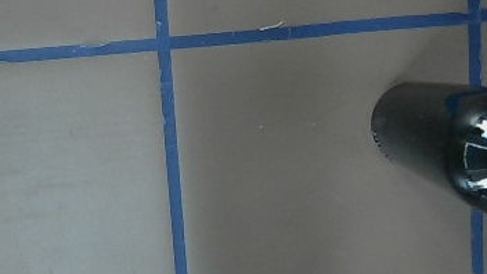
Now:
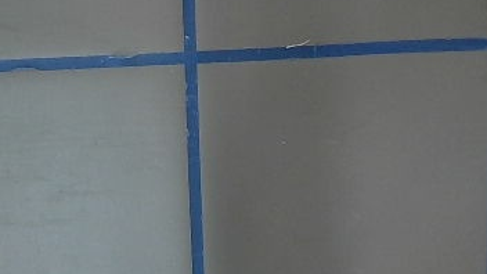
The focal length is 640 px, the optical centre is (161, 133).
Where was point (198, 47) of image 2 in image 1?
[171, 33]
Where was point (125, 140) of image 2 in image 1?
[100, 130]
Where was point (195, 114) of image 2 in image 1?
[171, 101]
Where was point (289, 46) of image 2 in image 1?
[264, 28]
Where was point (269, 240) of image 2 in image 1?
[250, 225]
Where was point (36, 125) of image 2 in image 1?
[10, 118]
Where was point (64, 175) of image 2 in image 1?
[40, 168]
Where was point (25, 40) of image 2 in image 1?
out of view
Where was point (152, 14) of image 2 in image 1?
[123, 1]
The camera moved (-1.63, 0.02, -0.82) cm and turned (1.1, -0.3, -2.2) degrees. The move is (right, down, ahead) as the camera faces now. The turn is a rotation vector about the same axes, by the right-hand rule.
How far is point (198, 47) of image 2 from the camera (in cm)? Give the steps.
Same point in image 1: (171, 33)
Lens distortion: small
With the camera's turn undone = (171, 33) rotated by (-1.1, 0.3, 2.2) degrees = (178, 46)
Disparity in x = 178 - 198 = -20 px
Pixels from centre = 178 - 161 = 17 px
Depth = (focal length * move right - pixels from centre * move ahead) / disparity = (640 * (-1.63) - 17 * (-0.82)) / (-20) = (-1043.2 - (-13.94)) / (-20) = -1029.26 / (-20) = 51.5 cm
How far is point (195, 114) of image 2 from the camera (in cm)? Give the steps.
Same point in image 1: (171, 101)
Lens distortion: small
With the camera's turn undone = (171, 101) rotated by (-1.1, 0.3, 2.2) degrees = (175, 114)
Disparity in x = 175 - 195 = -20 px
Pixels from centre = 175 - 161 = 14 px
Depth = (focal length * move right - pixels from centre * move ahead) / disparity = (640 * (-1.63) - 14 * (-0.82)) / (-20) = (-1043.2 - (-11.48)) / (-20) = -1031.72 / (-20) = 51.6 cm
